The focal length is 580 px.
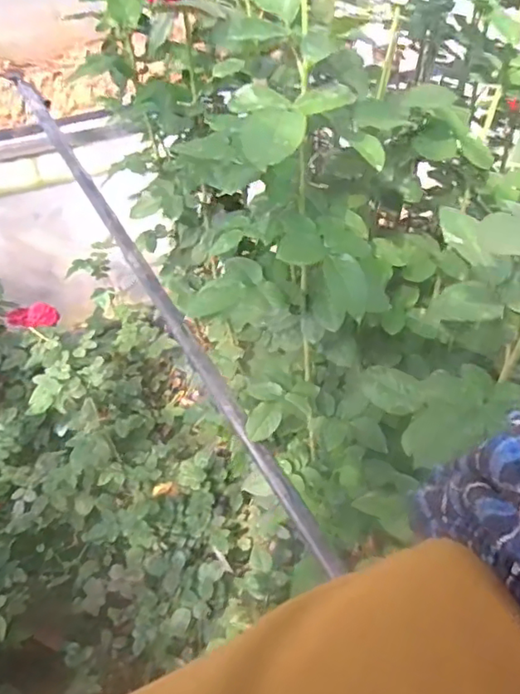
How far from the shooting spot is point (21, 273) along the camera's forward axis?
53.92 inches

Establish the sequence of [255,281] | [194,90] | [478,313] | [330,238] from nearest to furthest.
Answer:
[478,313] < [330,238] < [255,281] < [194,90]

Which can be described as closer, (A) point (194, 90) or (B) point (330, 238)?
(B) point (330, 238)

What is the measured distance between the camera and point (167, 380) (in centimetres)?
136.6

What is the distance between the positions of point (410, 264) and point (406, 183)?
100 millimetres

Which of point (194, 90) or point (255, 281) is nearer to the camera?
point (255, 281)

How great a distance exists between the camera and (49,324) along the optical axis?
3.581 ft

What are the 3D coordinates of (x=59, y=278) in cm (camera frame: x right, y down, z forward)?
(-48.3, -16.0, 142.8)

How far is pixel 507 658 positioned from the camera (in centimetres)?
11.1

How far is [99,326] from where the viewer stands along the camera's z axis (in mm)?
1463

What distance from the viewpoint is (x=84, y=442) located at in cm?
108.6

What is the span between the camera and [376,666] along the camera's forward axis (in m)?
0.119

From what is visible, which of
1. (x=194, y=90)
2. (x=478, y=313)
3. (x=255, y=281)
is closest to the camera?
(x=478, y=313)

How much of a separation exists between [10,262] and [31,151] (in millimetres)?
249

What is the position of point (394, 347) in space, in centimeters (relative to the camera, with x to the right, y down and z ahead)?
(19.0, 0.3, 79.7)

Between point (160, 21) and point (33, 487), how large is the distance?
34.92 inches

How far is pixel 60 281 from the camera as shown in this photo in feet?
4.677

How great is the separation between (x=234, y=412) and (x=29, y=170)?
36.84 inches

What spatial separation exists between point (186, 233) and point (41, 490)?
58.6 cm

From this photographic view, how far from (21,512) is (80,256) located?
24.02 inches

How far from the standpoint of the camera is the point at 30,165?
1288 mm

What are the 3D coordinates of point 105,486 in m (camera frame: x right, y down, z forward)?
(-0.306, 0.285, 1.156)
